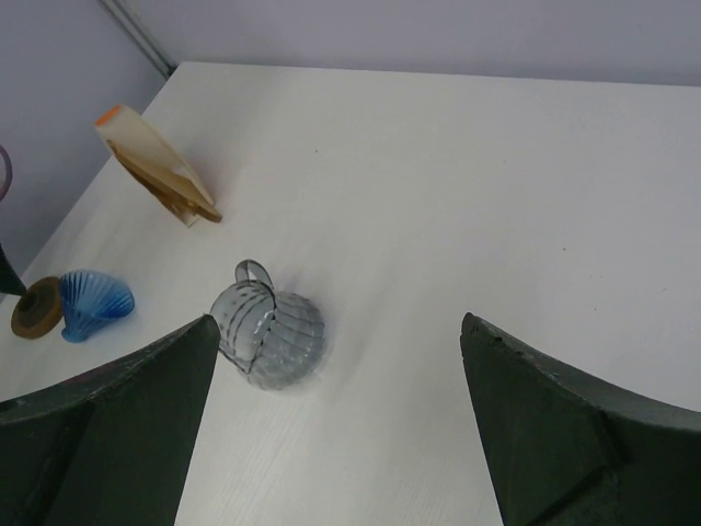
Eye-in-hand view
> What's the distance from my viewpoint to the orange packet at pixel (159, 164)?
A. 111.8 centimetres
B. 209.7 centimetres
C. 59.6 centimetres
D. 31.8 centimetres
C
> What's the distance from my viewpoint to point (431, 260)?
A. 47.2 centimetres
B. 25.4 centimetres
A
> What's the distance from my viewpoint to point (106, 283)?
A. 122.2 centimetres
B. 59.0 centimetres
B
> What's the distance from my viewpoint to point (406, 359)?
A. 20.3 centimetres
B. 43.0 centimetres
B
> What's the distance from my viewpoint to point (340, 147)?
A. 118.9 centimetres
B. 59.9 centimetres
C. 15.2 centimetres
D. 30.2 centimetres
B
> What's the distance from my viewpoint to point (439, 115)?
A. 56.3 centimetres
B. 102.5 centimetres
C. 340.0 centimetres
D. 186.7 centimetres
A
